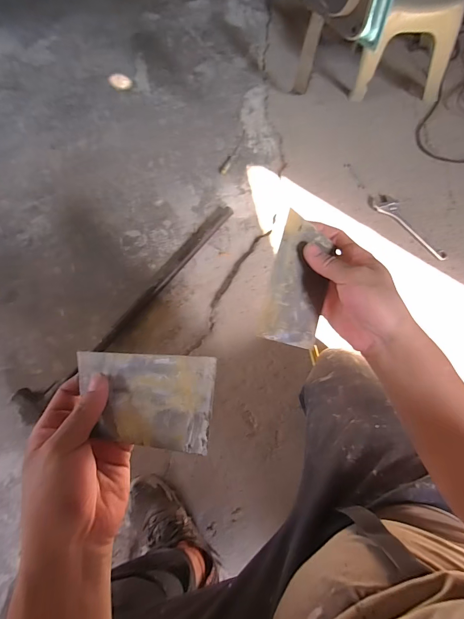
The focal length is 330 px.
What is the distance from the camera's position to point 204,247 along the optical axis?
42.78 inches

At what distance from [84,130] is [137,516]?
1345mm

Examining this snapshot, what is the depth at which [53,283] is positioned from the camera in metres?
1.071

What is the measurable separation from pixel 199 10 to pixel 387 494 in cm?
202.2

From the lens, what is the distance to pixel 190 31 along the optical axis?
4.866 feet

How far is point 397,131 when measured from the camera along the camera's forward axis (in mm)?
1160

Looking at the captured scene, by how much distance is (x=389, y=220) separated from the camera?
1049 millimetres

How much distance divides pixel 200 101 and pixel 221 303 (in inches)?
35.30

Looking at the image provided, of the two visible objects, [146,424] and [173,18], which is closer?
[146,424]

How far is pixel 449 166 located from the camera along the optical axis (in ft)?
3.550

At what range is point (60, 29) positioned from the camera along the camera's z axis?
1524mm

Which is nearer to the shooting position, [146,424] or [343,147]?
[146,424]

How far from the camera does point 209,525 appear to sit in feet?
2.583

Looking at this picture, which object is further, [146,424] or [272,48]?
[272,48]

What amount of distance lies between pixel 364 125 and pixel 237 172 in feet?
1.668

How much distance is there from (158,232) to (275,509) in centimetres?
88.8

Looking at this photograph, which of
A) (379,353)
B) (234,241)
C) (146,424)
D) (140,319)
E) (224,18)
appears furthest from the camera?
(224,18)

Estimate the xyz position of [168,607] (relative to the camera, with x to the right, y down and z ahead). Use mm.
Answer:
(-74, 358, 404)

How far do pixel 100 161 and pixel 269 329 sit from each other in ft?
3.863

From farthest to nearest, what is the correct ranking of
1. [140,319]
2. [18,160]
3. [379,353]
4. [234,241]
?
[18,160]
[234,241]
[140,319]
[379,353]

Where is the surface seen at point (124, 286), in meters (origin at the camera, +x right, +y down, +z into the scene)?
(-0.340, -0.074, 1.060)

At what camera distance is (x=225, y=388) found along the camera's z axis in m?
0.887

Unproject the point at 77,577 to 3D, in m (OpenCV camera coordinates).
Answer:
(-0.107, 0.188, 0.239)
